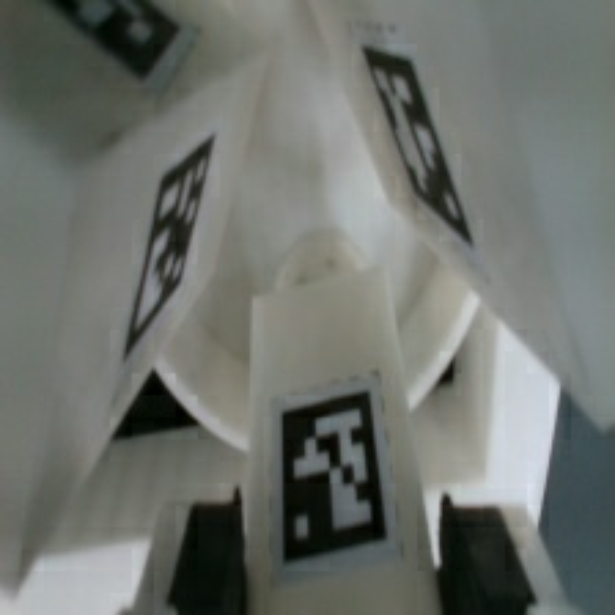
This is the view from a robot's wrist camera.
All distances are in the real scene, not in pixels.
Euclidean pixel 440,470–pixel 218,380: 70mm
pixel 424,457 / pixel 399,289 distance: 31mm
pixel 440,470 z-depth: 133mm
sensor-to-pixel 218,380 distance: 135mm
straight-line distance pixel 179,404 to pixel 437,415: 91mm
